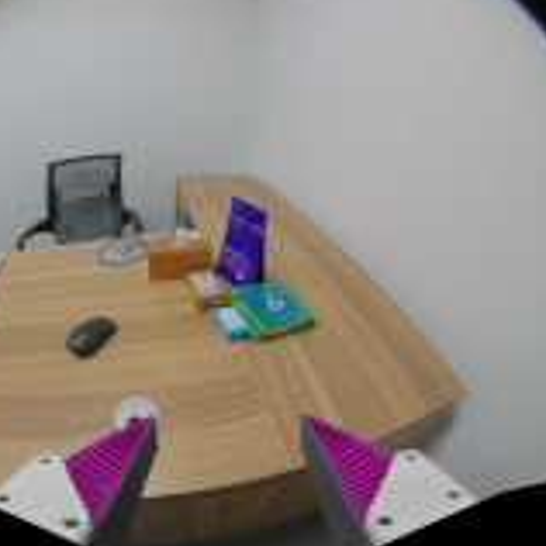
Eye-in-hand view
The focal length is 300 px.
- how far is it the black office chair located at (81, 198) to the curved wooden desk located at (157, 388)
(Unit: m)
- Between the black office chair located at (81, 198) and the curved wooden desk located at (157, 388), the distance is 1.181 meters.
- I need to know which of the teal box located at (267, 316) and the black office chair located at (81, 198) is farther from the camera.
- Out of the teal box located at (267, 316) and the black office chair located at (81, 198), the one further from the camera is the black office chair.
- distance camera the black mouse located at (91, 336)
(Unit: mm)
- Along the camera's viewing axis, the black mouse located at (91, 336) is 460 millimeters out.
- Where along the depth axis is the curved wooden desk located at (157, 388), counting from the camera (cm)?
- The curved wooden desk located at (157, 388) has a depth from the camera of 43.5 centimeters.
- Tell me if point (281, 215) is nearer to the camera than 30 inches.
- no
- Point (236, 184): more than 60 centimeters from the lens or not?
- yes
